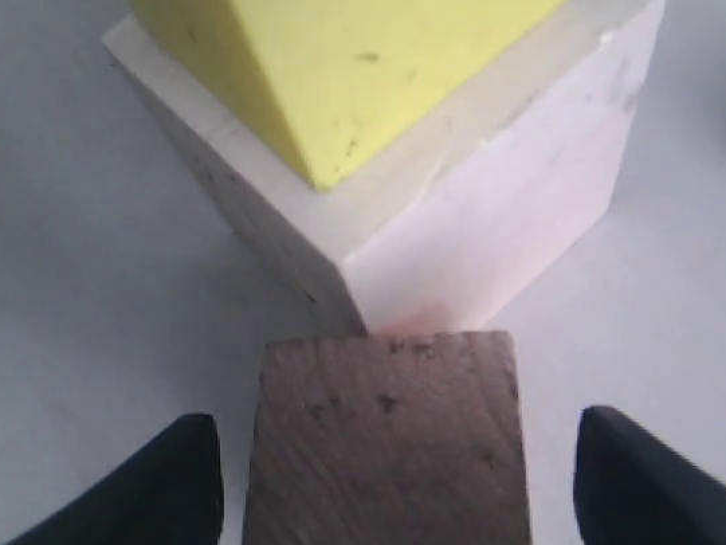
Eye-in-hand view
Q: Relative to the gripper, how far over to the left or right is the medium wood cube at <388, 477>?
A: 0.2 centimetres to the left, approximately.
